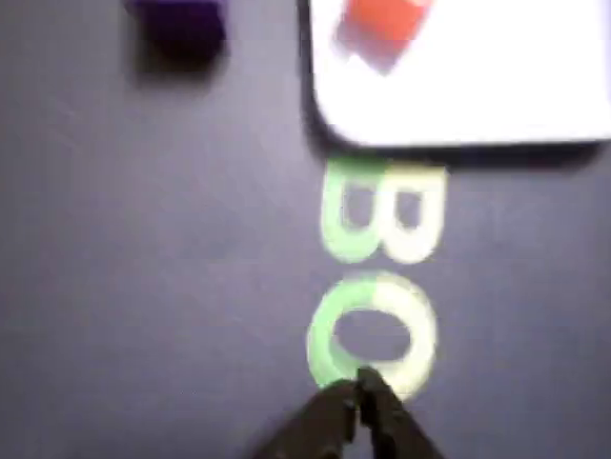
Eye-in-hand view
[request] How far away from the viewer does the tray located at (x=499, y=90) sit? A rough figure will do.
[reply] 0.13 m
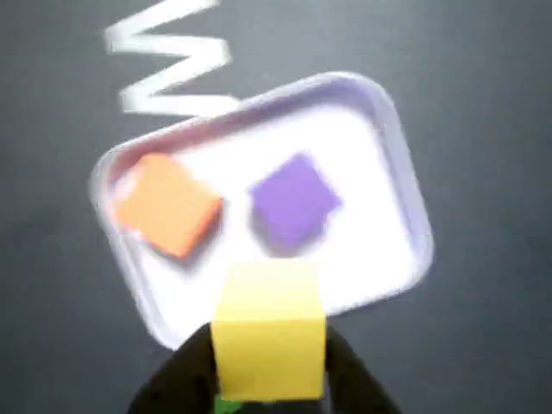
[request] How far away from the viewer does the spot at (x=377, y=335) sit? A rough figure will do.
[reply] 0.15 m
